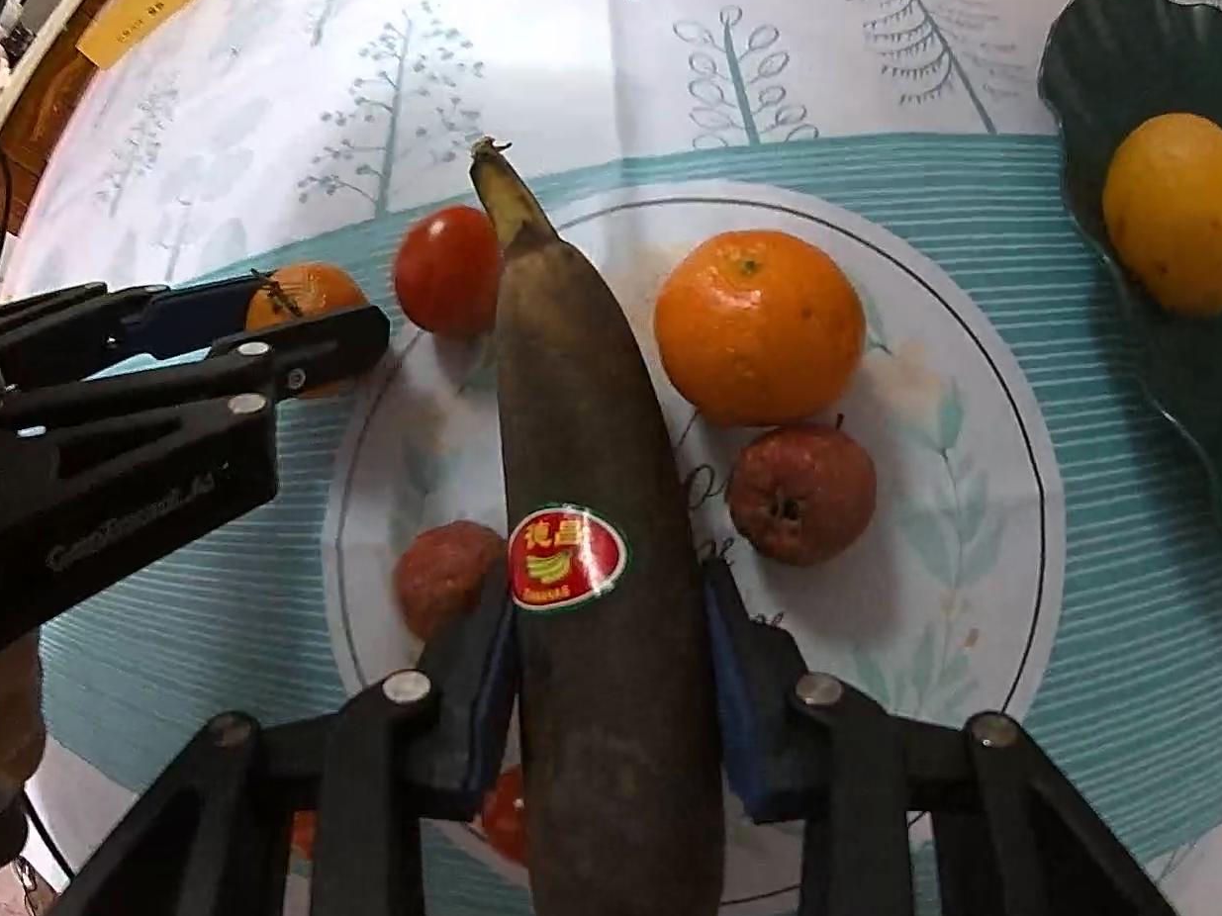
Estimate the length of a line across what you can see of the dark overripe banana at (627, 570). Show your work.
Actual size ≈ 3.1 cm
Opposite edges: (511, 580), (696, 565)
Size in the image = √((696 − 511)² + (580 − 565)²) = 186 px
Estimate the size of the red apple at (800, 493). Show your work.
Actual size ≈ 2.8 cm
Opposite edges: (800, 427), (800, 567)
Size in the image = 567 − 427 = 140 px
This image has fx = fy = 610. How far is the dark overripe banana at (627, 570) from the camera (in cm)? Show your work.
Distance from the camera = focal length × actual size ÷ size in the image = 610 × 3.1 ÷ 186 = 10.2 cm
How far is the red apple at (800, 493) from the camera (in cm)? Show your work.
Distance from the camera = focal length × actual size ÷ size in the image = 610 × 2.8 ÷ 140 = 12.2 cm
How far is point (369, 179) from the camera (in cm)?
19.9
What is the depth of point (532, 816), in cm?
8.1
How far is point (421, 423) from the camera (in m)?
0.17
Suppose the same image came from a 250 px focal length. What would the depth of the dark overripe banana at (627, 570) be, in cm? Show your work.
Distance from the camera = focal length × actual size ÷ size in the image = 250 × 3.1 ÷ 186 = 4.2 cm
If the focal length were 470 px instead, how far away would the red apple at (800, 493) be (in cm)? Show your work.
Distance from the camera = focal length × actual size ÷ size in the image = 470 × 2.8 ÷ 140 = 9.4 cm
